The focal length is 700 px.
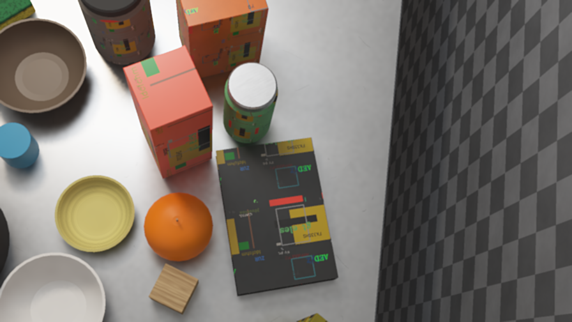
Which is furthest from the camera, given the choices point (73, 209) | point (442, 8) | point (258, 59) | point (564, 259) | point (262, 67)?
point (442, 8)

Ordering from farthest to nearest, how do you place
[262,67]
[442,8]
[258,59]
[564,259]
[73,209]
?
1. [442,8]
2. [258,59]
3. [73,209]
4. [262,67]
5. [564,259]

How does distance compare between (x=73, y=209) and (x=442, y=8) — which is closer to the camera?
(x=73, y=209)

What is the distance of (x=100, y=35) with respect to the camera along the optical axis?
85.6 cm

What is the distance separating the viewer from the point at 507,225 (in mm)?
811

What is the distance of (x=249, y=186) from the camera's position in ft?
2.902

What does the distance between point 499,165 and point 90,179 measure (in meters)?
0.505

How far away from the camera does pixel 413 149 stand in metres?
1.299

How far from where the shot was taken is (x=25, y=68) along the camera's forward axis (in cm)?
91.9

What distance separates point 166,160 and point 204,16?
0.173 metres

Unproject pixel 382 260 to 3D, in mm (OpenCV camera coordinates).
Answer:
(195, 202, 1427)

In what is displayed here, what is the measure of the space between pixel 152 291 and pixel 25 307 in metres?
0.155

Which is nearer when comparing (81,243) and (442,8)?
(81,243)

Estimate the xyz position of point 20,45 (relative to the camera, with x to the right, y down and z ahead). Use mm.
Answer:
(-345, -149, 913)

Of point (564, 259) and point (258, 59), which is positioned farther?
point (258, 59)

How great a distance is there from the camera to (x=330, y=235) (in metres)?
0.880

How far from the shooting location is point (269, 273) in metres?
0.858

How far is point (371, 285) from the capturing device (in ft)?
2.935

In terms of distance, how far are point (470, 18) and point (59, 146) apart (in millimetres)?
628

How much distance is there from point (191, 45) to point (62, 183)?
24.2 centimetres

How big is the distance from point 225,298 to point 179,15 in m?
0.351

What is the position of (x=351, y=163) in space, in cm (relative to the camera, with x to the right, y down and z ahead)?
(8.7, 0.4, 93.5)

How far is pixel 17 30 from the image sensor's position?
901 mm
